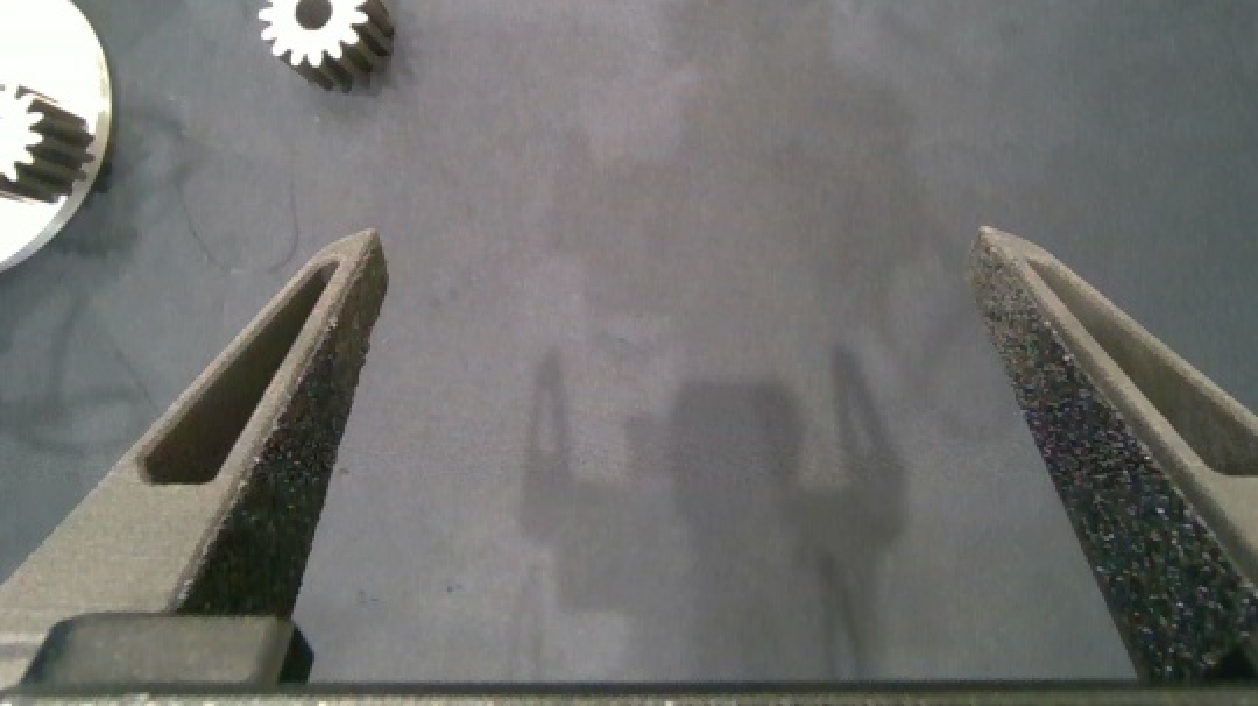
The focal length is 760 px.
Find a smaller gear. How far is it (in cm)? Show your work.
Pixel: (15, 143)
Edge pixels: (4, 195), (23, 89)
Apparent size = √((23 - 4)² + (195 - 89)²) = 108 px
Real size ≈ 4.1 cm
Distance = focal length · real size / apparent size = 760 · 4.1 / 108 = 28.9 cm
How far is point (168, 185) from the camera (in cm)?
30.2
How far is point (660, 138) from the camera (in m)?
0.283
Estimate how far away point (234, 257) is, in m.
0.295
